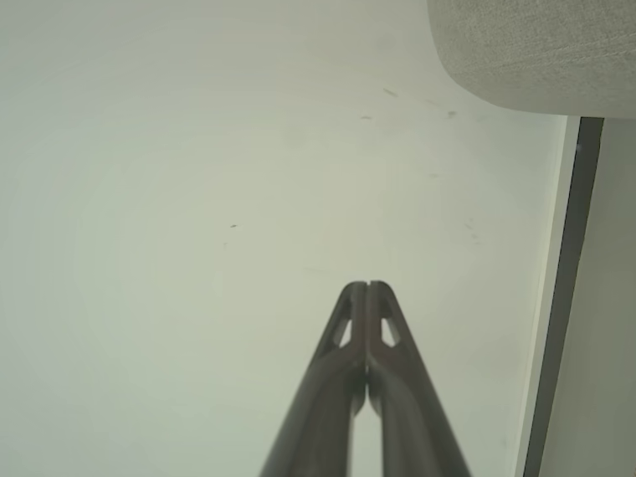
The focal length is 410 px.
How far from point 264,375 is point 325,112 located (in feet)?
1.49

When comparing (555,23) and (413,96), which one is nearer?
(555,23)

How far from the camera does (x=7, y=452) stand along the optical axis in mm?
781

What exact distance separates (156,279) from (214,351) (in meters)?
0.15

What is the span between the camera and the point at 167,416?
760mm

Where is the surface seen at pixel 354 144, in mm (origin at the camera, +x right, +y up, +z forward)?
(54, 136, 606)

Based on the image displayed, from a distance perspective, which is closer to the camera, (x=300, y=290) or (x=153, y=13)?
(x=153, y=13)

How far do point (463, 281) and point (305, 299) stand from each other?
270 mm

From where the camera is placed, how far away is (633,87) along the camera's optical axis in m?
0.19

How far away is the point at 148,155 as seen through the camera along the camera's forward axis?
2.038 feet

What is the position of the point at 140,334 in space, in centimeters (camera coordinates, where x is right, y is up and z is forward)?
(-29.1, -15.9, 70.9)

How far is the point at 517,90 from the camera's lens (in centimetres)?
30.4

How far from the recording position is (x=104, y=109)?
603 millimetres

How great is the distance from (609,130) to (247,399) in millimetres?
759

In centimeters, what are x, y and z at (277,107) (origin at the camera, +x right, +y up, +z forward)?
(-5.3, 17.8, 59.6)

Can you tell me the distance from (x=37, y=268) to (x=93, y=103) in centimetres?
26.6

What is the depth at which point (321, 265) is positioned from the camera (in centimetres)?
66.5

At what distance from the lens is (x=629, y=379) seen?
548 millimetres

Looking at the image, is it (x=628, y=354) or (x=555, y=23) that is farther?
(x=628, y=354)

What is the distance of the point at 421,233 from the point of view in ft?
2.11

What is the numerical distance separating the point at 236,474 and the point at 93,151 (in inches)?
24.86
